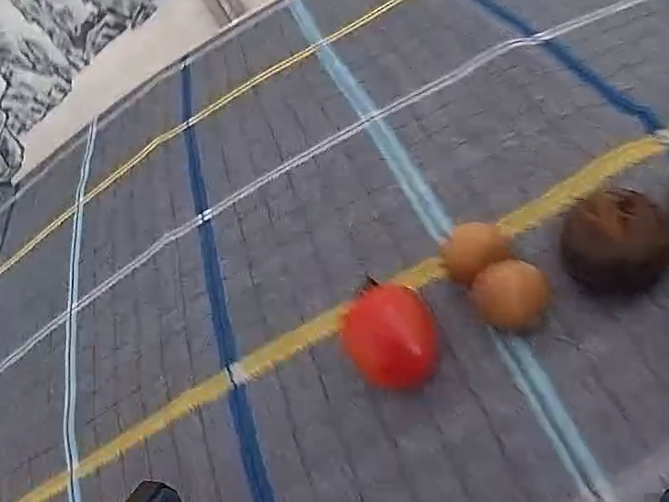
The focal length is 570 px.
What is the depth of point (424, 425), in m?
0.187
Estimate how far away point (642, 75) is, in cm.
23.8
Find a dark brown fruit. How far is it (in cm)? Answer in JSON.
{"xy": [619, 235], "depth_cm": 17.1}
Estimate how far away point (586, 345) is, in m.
0.183
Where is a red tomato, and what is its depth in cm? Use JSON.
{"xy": [389, 334], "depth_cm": 18.1}
